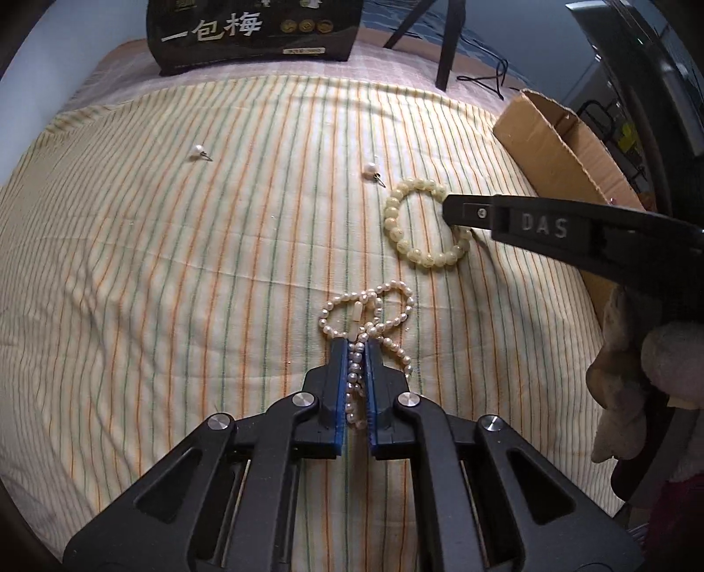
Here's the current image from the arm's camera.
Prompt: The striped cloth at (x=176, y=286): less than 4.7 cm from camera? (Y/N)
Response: N.

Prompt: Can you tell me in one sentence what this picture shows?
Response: A black gripper reaches toward a strand of pearl-like beads on a striped cloth, with a pale beaded bracelet, two small pearl-topped pieces, a cardboard box and a black arm marked "DAS" also in view.

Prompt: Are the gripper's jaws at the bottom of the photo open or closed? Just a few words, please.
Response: Nearly closed, with a narrow gap

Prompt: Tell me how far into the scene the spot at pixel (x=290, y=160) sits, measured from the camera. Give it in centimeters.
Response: Estimated at 15.8 cm.

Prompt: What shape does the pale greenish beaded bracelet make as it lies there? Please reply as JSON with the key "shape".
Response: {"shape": "ring"}

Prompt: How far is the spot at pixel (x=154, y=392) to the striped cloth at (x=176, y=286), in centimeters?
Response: They're about 5.4 cm apart.

